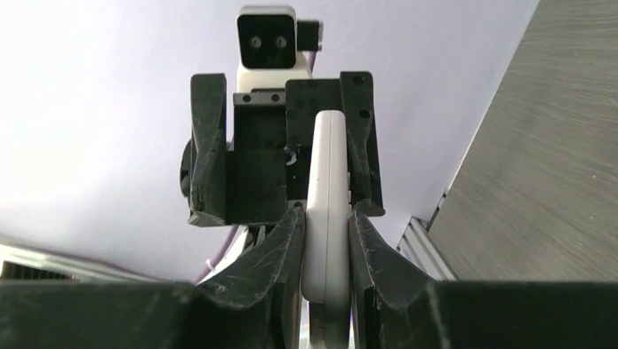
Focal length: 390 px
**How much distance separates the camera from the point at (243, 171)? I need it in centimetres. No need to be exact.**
That's 25 centimetres.

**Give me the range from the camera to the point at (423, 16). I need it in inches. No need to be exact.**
About 26 inches from the camera.

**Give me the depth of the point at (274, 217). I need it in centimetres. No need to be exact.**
Roughly 25 centimetres.

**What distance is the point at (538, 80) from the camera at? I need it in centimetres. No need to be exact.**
52 centimetres or so.

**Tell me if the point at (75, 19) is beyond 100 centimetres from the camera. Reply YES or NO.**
NO.

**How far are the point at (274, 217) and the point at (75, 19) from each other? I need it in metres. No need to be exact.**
Close to 0.62 metres.

